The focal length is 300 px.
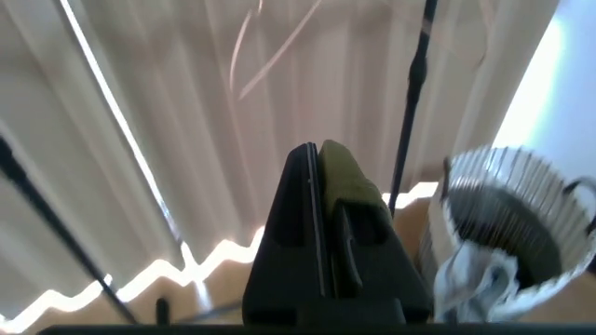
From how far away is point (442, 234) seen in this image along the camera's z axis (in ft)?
2.556

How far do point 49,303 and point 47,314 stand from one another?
0.121ft

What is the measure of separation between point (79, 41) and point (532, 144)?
1529 mm

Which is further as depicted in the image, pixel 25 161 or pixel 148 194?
pixel 148 194

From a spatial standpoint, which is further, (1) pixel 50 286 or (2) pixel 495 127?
(2) pixel 495 127

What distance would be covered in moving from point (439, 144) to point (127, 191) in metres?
1.153

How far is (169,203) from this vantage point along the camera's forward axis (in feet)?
3.195

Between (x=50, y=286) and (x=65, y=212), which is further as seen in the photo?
(x=50, y=286)

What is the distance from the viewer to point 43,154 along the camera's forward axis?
0.771 meters

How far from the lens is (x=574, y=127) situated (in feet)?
3.464

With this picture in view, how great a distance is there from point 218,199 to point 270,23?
22.85 inches

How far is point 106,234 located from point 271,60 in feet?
2.561

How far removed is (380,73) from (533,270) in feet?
2.516

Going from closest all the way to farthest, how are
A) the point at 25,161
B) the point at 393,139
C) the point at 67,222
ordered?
the point at 25,161, the point at 67,222, the point at 393,139

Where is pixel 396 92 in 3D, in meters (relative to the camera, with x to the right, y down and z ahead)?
(0.333, -0.246, 1.007)

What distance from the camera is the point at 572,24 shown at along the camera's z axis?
3.248ft

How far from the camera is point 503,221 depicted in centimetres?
105.4

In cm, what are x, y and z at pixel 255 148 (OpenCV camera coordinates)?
(-12.8, -5.7, 96.3)

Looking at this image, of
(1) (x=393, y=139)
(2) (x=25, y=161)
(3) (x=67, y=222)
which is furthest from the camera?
(1) (x=393, y=139)

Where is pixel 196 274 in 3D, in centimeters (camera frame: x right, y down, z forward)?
(-39.1, 42.2, 118.2)

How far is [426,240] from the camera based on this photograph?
95.7 cm

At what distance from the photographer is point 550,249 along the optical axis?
0.844 m

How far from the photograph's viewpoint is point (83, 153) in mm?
831
